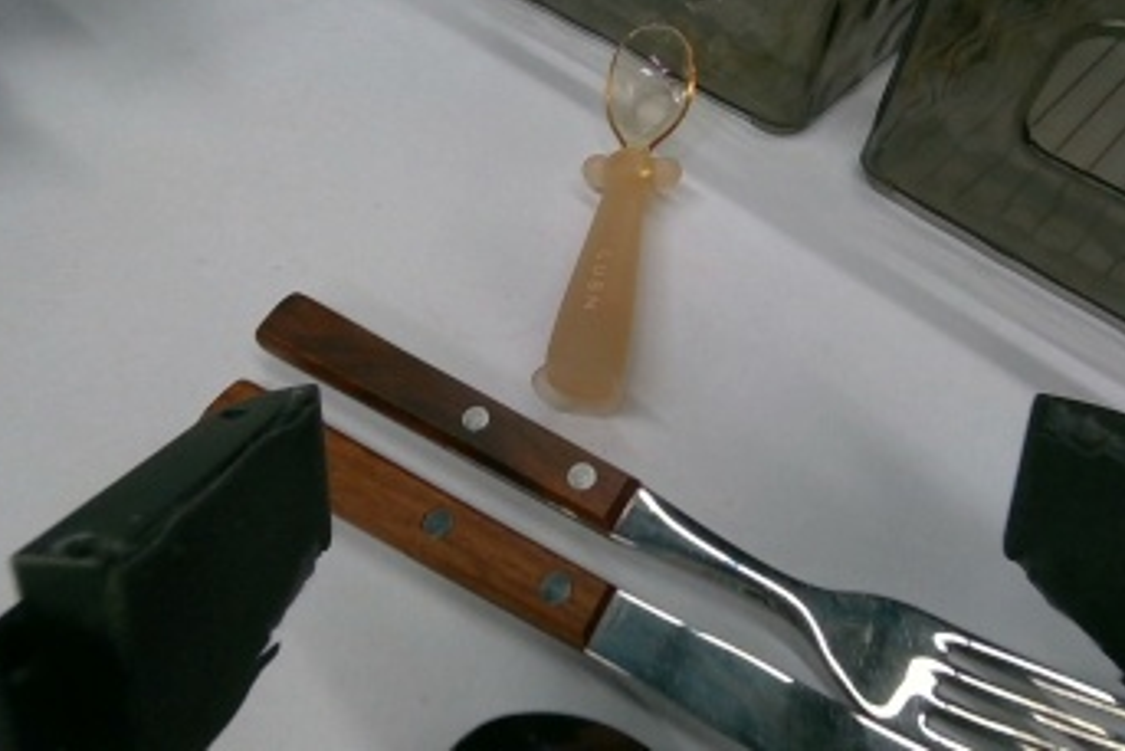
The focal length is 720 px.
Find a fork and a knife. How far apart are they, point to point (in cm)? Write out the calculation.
Fork: at (939, 683), depth ≈ 12.8 cm
Knife: at (765, 710), depth ≈ 12.4 cm
Difference across the image ≈ 3.3 cm
Depth difference = 12.8 − 12.4 = 0.4 cm
Total distance = √(difference across the image² + depth difference²) = √(3.3² + 0.4²) = 3.3 cm
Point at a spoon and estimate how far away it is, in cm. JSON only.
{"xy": [647, 93], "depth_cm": 22.6}
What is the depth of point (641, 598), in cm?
14.0
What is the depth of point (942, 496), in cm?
15.0
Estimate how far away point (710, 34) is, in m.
0.208
